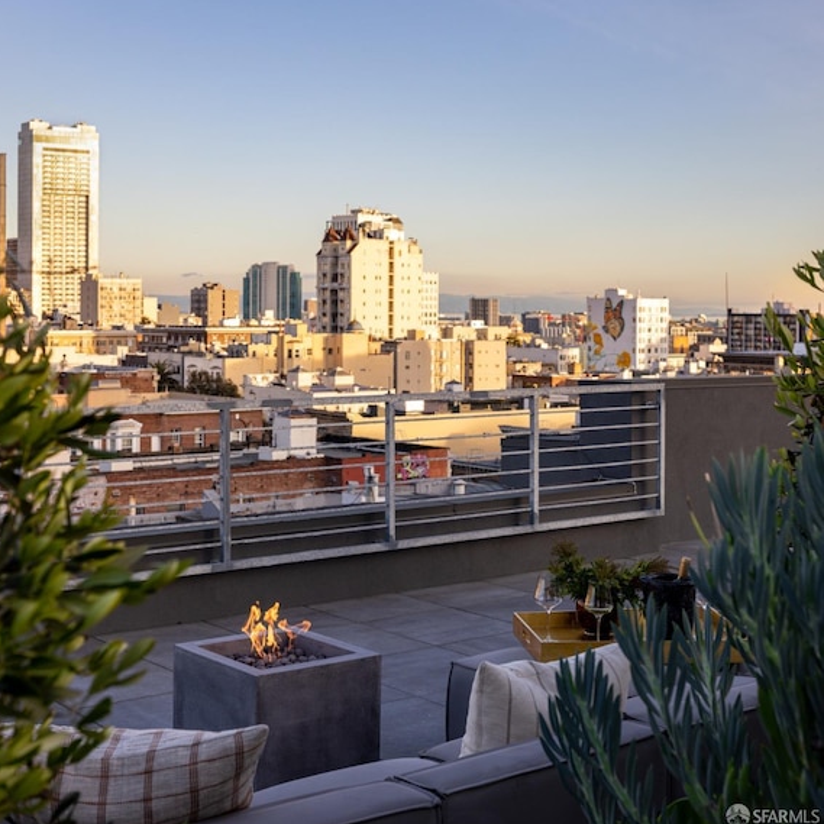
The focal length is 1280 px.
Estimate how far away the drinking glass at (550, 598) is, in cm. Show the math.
Edges: (537, 579), (559, 606)
Physical size ≈ 11.0 cm
Size in pixels = √((559 − 537)² + (606 − 579)²) = 35 px
Distance = focal length × physical size / size in pixels = 1280 × 11.0 / 35 = 402.3 cm
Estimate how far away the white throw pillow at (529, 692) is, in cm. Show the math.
Edges: (467, 710), (631, 671)
Physical size ≈ 35.3 cm
Size in pixels = √((631 − 467)² + (710 − 671)²) = 169 px
Distance = focal length × physical size / size in pixels = 1280 × 35.3 / 169 = 267.4 cm
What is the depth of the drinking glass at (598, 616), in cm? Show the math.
Edges: (590, 584), (597, 642)
Physical size ≈ 18.4 cm
Size in pixels = √((597 − 590)² + (642 − 584)²) = 58 px
Distance = focal length × physical size / size in pixels = 1280 × 18.4 / 58 = 406.1 cm
